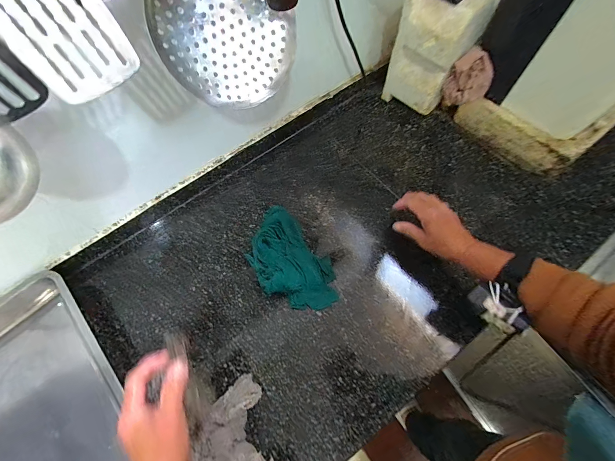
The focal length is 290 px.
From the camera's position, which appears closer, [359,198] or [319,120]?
[359,198]

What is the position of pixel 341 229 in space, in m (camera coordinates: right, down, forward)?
(0.063, -0.002, 0.534)

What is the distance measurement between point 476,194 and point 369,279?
0.865 ft

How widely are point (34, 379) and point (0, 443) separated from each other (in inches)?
3.37

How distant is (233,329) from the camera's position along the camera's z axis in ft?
1.553

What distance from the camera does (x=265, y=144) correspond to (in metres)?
0.605

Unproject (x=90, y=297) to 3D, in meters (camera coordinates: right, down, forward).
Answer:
(-0.378, 0.117, 0.508)

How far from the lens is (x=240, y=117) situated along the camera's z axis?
1.749 feet

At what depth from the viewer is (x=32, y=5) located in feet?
0.656

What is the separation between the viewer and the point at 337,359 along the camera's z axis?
0.447 metres

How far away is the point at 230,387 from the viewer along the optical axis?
43.5cm

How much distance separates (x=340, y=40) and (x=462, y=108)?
0.275 meters

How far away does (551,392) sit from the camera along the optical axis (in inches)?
22.30

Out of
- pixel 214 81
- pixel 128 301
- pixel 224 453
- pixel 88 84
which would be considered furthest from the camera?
pixel 128 301

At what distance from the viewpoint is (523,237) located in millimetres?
518

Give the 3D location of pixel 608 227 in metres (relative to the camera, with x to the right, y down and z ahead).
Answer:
(0.526, -0.005, 0.512)

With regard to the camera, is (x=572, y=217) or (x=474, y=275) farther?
(x=572, y=217)

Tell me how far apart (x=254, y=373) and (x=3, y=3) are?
463mm

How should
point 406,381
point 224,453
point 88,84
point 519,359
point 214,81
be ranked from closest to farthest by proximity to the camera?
1. point 88,84
2. point 214,81
3. point 224,453
4. point 406,381
5. point 519,359

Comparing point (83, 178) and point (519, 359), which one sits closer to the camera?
point (83, 178)

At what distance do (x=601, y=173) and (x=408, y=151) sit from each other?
34.7 centimetres

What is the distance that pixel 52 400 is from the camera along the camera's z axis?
0.446 m

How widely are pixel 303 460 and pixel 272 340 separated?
0.161 meters
